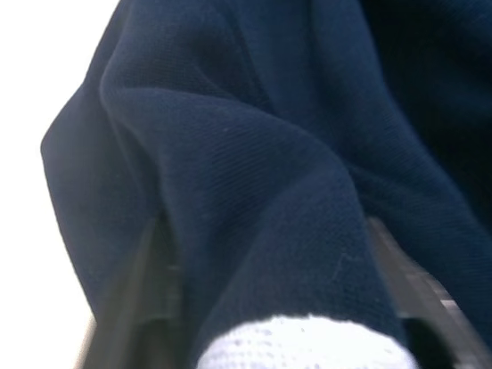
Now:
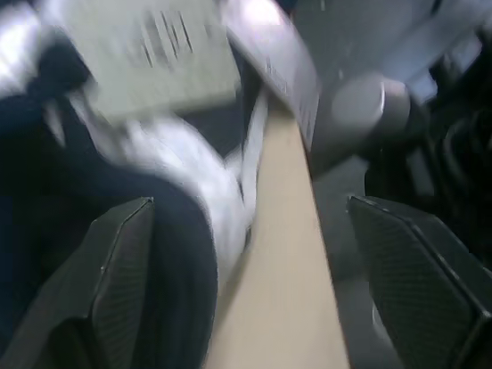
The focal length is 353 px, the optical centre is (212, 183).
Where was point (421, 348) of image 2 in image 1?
on the gripper
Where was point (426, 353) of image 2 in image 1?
on the gripper
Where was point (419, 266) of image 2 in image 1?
on the gripper
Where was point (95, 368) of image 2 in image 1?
on the gripper
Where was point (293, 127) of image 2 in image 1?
out of view
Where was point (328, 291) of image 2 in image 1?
out of view
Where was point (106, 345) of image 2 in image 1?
on the gripper
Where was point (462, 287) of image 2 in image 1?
on the gripper
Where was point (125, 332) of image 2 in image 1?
on the gripper
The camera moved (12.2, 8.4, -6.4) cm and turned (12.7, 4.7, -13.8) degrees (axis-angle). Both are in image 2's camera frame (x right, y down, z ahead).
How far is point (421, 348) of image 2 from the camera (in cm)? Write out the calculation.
Same point in image 1: it moves with the camera, so can't triangulate
Estimated depth ≈ 6.9 cm
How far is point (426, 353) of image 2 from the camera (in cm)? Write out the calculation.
Same point in image 1: it moves with the camera, so can't triangulate
Estimated depth ≈ 6.8 cm
